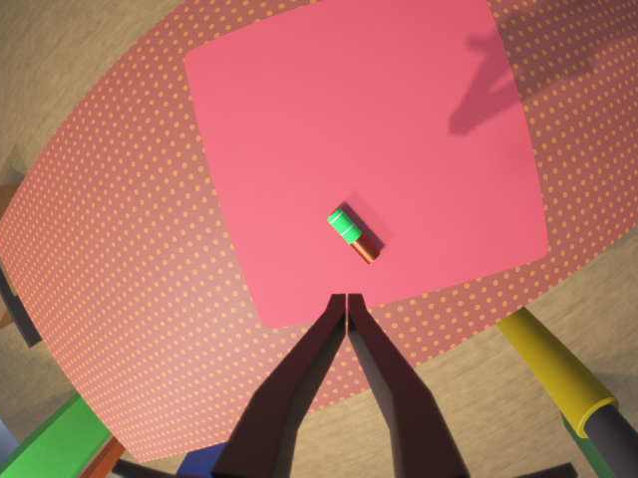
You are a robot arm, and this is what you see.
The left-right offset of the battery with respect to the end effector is 0.5 cm to the right.
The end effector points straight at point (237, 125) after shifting 12.4 cm to the left and 11.3 cm up.
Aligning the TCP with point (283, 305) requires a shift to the left.
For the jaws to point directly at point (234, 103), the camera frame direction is up.
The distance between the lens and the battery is 34.3 cm.
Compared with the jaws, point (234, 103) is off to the left.
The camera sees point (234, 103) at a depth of 33.5 cm.
